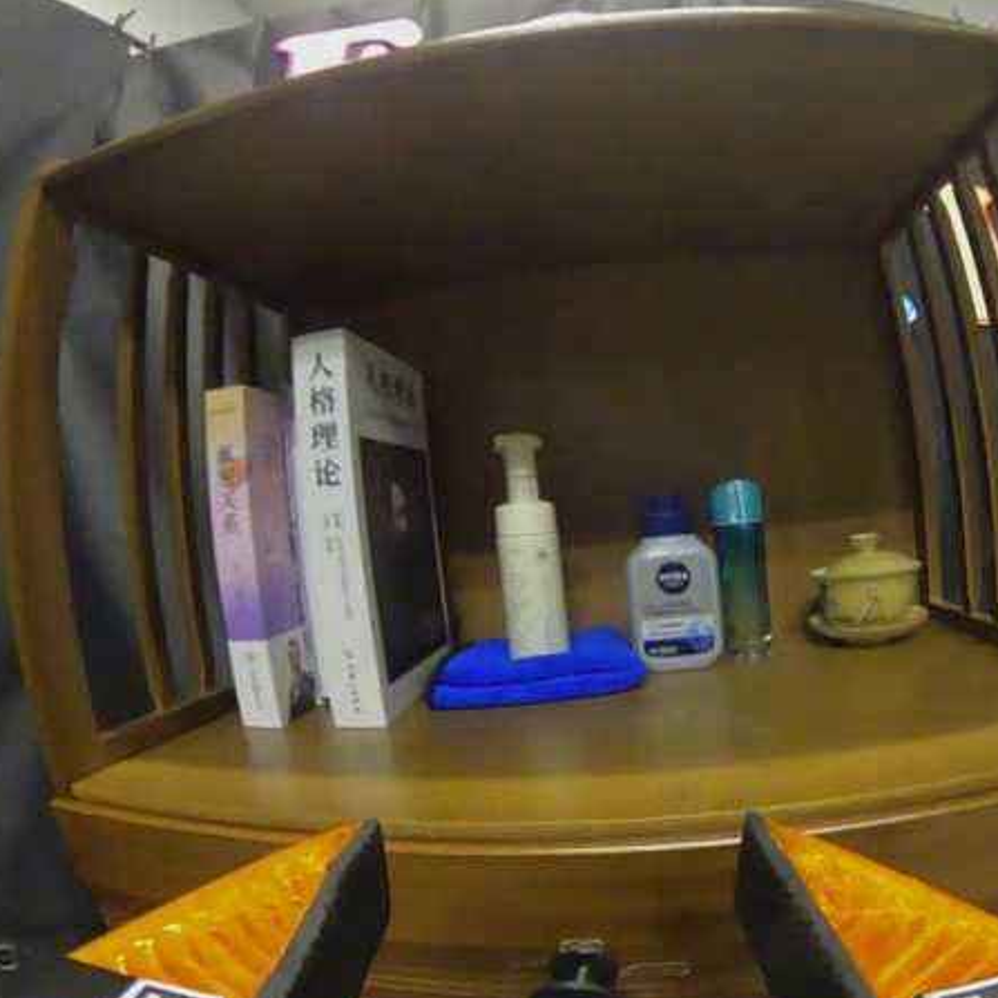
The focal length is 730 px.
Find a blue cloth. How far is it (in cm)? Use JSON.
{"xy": [481, 677], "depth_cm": 44.6}
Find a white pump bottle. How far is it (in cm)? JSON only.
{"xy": [530, 583], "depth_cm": 51.1}
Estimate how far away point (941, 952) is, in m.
0.08
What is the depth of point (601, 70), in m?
0.29
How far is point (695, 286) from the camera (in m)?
0.60
